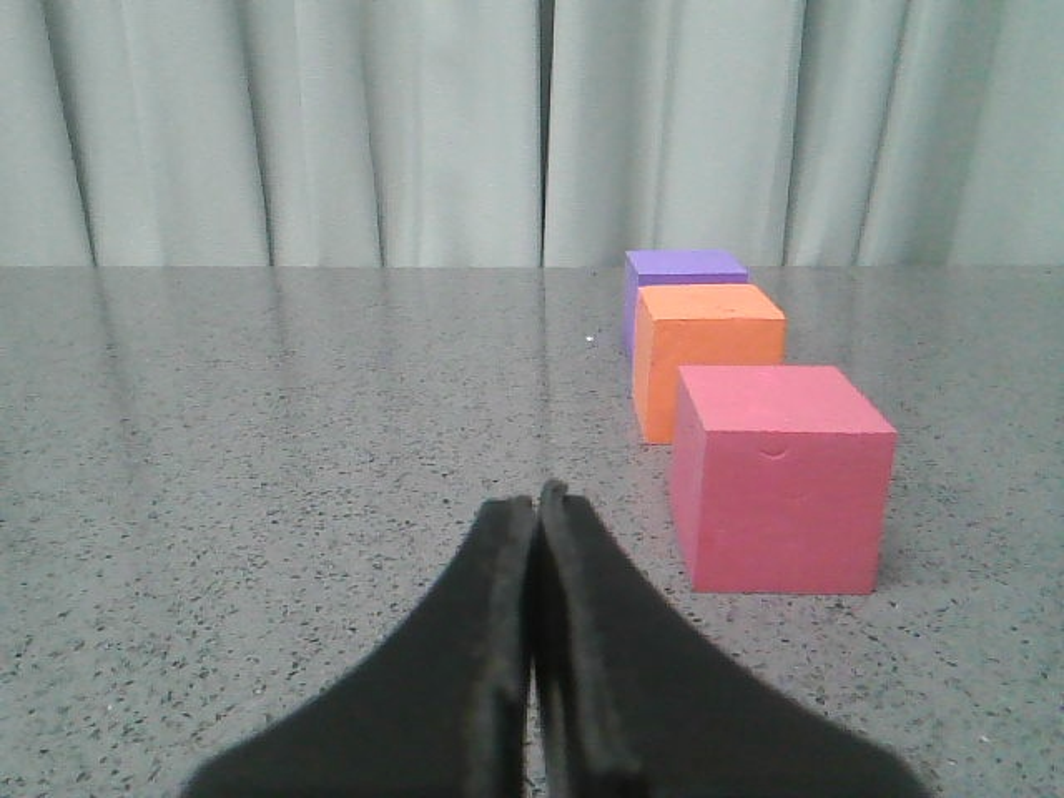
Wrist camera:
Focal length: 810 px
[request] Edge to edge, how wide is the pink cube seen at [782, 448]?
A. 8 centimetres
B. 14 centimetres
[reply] A
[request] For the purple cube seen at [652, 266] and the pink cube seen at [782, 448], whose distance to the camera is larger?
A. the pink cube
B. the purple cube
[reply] B
